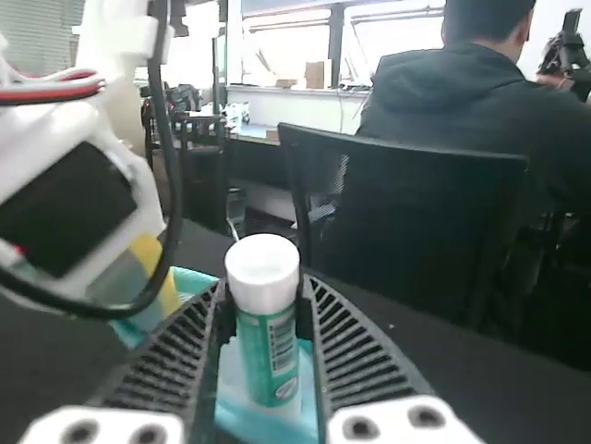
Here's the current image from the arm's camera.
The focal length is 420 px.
Quick one: depth of point column 127, row 381? Reply in plain English. Measured from the camera, point column 127, row 381 is 3.4 inches away.
What is the direct line distance between the glue stick at column 266, row 343 and point column 160, row 342? Reply in plain English. Measured point to point, the glue stick at column 266, row 343 and point column 160, row 342 are 1.7 inches apart.
